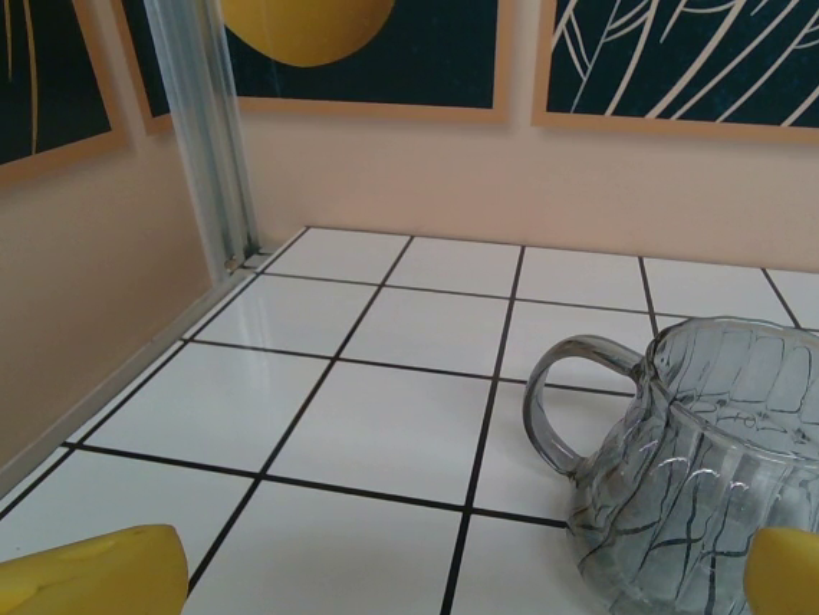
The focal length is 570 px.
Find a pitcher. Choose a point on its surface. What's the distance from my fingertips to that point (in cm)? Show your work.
Where the fingertips would meet: at (465, 555), depth ≈ 9.4 cm
Pitcher: at (757, 424), depth ≈ 23.7 cm
Ahead = object depth − fingertip depth = 23.7 − 9.4 = 14.3 cm
Right of the fingertips ≈ 12.5 cm
Down from the fingertips ≈ -0.2 cm
Total distance = √(ahead² + right² + down²) = √(14.3² + 12.5² + (-0.2)²) = 19.0 cm
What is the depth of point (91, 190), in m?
0.38
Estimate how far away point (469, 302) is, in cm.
41.4
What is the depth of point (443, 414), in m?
0.31
